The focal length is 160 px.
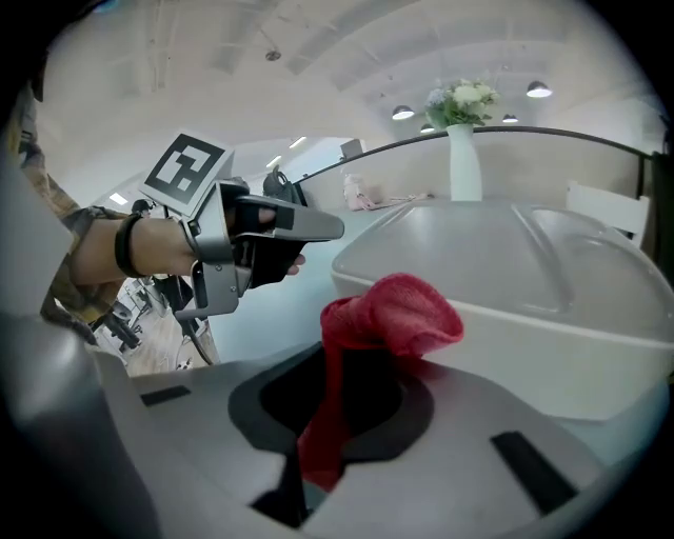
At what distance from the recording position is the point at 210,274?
107 millimetres

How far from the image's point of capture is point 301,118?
273.5 centimetres

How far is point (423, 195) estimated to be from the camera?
22.53 inches

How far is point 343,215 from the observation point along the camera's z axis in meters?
0.680

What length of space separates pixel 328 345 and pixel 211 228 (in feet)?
0.363

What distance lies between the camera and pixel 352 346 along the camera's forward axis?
9.4 centimetres

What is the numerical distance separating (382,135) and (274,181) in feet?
17.672

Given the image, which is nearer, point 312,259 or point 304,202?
point 312,259

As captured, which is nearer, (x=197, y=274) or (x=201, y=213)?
(x=201, y=213)

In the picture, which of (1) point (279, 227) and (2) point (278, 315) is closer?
(1) point (279, 227)

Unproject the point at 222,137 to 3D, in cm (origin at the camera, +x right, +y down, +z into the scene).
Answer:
(-196.5, -217.6, 191.1)

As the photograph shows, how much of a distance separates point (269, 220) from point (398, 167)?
2.284 ft

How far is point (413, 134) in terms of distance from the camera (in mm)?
4054

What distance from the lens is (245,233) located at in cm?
11.5

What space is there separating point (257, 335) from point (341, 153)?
5.772 metres

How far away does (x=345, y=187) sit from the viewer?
2.169 feet

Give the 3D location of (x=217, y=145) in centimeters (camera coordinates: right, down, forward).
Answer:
(-8.7, -8.6, 8.2)

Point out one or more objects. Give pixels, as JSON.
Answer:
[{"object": "cloth", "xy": [390, 310]}]
